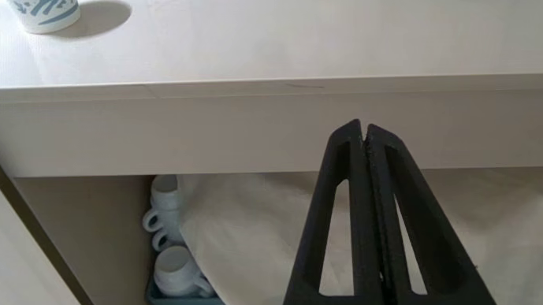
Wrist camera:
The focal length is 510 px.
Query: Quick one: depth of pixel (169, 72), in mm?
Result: 410 millimeters.
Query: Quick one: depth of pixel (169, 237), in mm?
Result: 803 millimeters.
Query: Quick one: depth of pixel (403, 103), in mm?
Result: 389 millimeters.
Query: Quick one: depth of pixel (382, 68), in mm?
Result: 382 millimeters.
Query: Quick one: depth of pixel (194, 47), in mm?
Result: 434 millimeters.
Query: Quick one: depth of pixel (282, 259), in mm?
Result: 701 millimeters.
